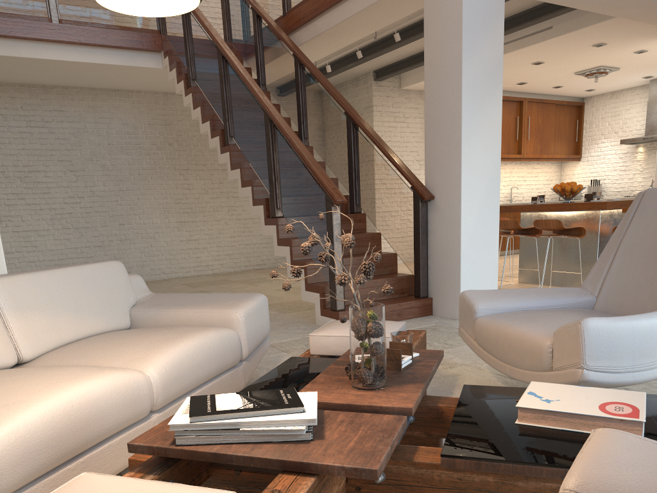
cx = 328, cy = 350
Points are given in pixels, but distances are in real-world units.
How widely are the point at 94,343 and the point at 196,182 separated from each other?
23.7ft

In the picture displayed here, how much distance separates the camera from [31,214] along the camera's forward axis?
8053mm

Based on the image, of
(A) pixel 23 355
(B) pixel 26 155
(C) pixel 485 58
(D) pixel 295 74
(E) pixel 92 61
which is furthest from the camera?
(B) pixel 26 155

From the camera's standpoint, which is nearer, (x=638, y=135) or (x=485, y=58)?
(x=485, y=58)

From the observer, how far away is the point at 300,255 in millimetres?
5104

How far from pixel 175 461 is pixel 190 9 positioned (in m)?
1.21

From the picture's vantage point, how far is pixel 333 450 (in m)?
1.40

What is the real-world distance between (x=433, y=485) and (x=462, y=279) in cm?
345

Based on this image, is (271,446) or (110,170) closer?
(271,446)

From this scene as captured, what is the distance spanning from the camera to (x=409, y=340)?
2.19m

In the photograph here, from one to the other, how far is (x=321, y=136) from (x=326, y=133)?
0.10m

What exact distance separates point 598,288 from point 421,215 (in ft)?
7.39

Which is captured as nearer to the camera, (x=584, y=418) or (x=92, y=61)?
(x=584, y=418)

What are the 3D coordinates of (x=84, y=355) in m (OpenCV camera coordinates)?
(-1.06, 0.02, 2.44)

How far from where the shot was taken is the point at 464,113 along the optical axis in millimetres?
4387

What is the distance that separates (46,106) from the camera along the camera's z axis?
7903 millimetres

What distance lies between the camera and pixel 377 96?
8.87 meters

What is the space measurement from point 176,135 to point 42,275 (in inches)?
276

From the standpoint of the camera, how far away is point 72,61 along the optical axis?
6.79 meters

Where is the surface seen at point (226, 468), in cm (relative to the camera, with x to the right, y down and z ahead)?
(-31, 36, 172)

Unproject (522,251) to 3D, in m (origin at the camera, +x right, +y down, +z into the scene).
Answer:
(2.31, -1.18, 6.66)

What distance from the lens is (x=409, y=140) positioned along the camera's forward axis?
30.6 feet

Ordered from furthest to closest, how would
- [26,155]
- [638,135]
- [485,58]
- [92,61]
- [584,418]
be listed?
[638,135], [26,155], [92,61], [485,58], [584,418]
